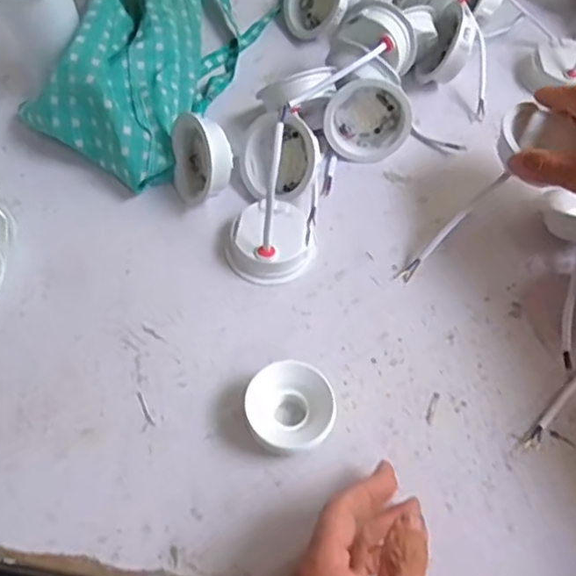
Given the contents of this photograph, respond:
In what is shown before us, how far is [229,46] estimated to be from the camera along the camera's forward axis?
61.5 cm

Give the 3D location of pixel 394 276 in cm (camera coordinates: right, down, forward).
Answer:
(8.3, -0.9, 49.3)

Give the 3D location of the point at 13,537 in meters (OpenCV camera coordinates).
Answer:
(-0.170, 0.155, 0.387)

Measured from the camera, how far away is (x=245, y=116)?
56.9cm

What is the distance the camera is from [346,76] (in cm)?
54.8

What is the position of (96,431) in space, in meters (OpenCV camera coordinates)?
(-0.131, 0.098, 0.425)

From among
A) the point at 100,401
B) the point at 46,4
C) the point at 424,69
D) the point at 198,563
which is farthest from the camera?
the point at 424,69

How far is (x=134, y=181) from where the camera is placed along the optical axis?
511 mm

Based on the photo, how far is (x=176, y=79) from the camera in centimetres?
56.3

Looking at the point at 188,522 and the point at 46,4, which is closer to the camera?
the point at 188,522

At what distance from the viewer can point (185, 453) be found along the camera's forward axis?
415 mm

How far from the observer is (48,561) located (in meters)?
0.382

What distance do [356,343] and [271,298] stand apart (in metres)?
0.073

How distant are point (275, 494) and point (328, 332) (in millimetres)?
124

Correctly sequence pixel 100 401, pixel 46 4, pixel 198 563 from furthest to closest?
pixel 46 4
pixel 100 401
pixel 198 563

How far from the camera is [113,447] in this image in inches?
16.50

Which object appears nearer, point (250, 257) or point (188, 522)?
point (188, 522)

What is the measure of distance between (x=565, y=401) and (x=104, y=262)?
35.5 cm

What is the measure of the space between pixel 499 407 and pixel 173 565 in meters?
0.239

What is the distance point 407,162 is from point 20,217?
1.091 ft

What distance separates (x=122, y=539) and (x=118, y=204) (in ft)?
0.868

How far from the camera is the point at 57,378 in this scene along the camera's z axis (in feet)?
1.456
